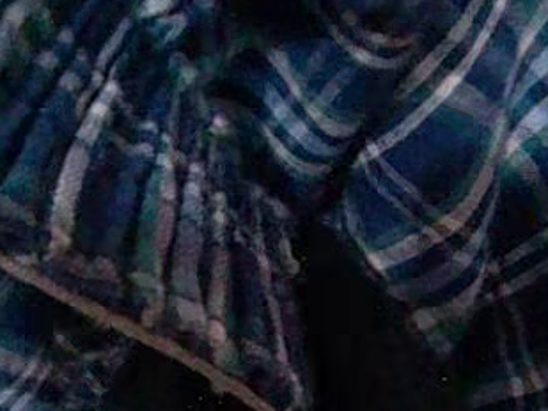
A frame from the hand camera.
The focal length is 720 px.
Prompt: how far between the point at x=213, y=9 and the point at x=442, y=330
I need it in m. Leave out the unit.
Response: 0.052

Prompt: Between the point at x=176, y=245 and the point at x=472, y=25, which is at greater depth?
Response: point at x=472, y=25

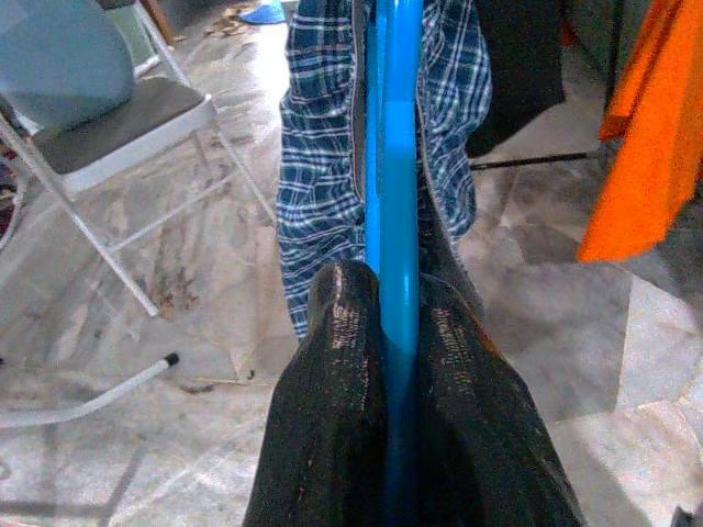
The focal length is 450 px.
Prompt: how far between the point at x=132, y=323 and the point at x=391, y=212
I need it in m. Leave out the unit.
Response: 1.182

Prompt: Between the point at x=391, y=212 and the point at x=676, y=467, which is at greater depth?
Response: point at x=676, y=467

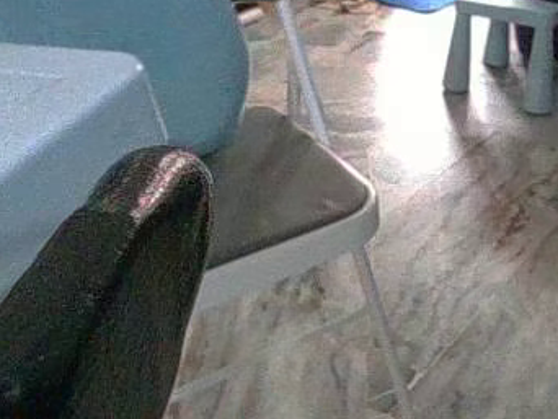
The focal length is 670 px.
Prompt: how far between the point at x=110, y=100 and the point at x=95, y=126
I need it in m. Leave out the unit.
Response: 0.015

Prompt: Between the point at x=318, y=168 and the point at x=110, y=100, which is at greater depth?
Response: point at x=318, y=168

